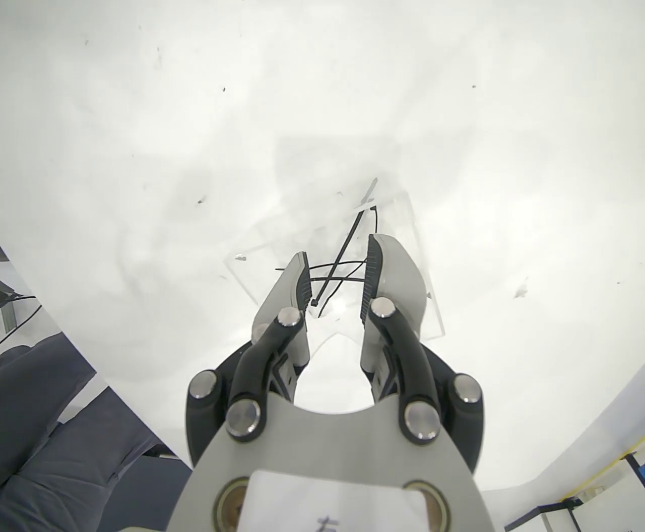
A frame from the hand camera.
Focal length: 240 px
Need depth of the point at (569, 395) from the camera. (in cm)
Around 23.2 centimeters.

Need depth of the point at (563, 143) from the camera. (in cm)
Around 11.9 centimeters.

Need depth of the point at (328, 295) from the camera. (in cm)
Around 17.3 centimeters.

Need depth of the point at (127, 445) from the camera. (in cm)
Around 52.8 centimeters.

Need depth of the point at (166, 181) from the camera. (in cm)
Around 13.5 centimeters.

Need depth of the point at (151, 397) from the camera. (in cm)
Around 25.9 centimeters.

